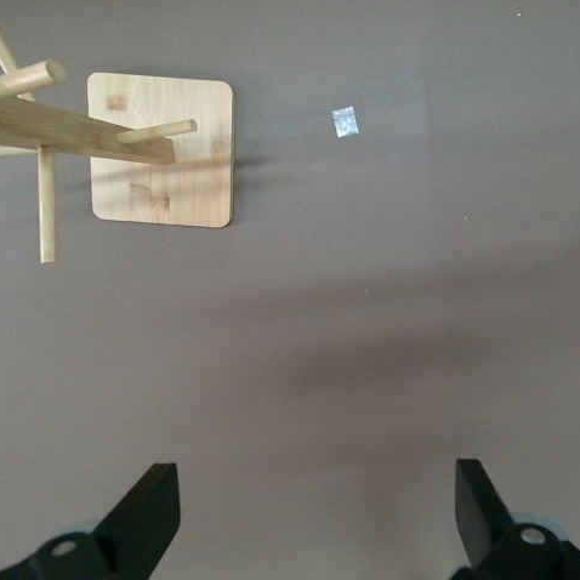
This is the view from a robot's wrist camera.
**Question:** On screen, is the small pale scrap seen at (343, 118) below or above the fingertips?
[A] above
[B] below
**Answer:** A

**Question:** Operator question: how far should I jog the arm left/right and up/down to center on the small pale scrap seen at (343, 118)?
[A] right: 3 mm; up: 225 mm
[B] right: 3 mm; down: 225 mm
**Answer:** A

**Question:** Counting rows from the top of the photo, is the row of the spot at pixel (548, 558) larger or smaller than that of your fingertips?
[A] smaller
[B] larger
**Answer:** B

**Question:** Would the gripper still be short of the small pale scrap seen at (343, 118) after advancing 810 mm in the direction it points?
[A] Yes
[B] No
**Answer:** B

